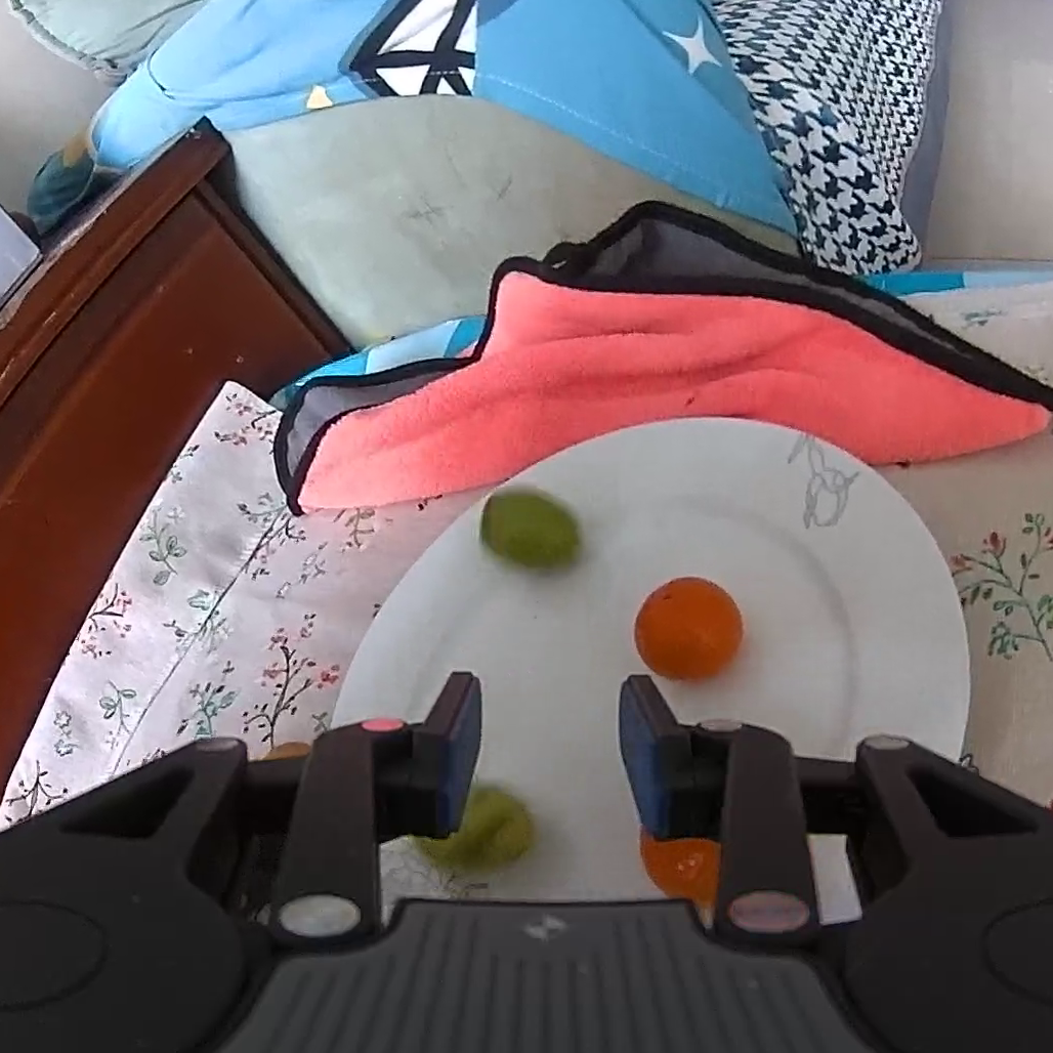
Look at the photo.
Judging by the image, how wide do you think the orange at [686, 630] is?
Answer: ~0.030m
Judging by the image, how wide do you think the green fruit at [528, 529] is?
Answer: ~0.036m
